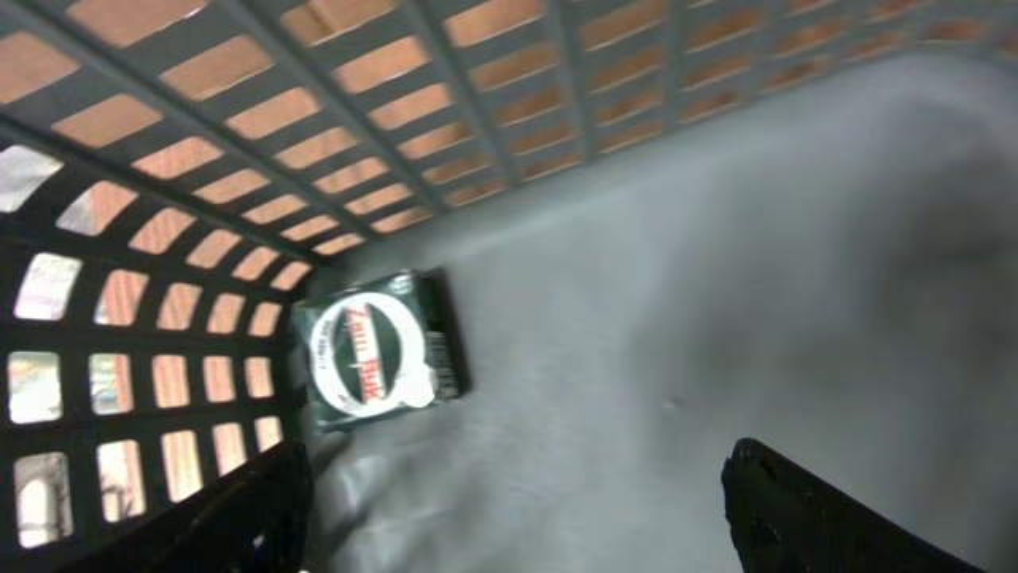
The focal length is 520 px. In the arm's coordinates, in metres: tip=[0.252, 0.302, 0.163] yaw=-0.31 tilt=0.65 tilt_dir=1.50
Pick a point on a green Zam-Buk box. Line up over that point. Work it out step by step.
Green Zam-Buk box: pixel (369, 328)
Spot straight below the gripper: (566, 417)
Error right in the image ≈ -0.088 m
Error up in the image ≈ 0.040 m
Image right, in the arm's axes = (cos(yaw), sin(yaw)) = (cos(-0.31), sin(-0.31)) = (0.952, -0.305)
Image up, in the arm's axes = (-sin(yaw), cos(yaw)) = (0.305, 0.952)
Move = error right × image right + error up × image up = -0.088 × (0.952, -0.305) + 0.040 × (0.305, 0.952) = (-0.072, 0.065) m
New position = tip + move = (0.252, 0.302) + (-0.072, 0.065) = (0.180, 0.367) m
Length of the move = √((-0.072)² + 0.065²) = 0.097 m
Lined up before the move (within 0.02 m)? 0.097 ≥ 0.02, so no
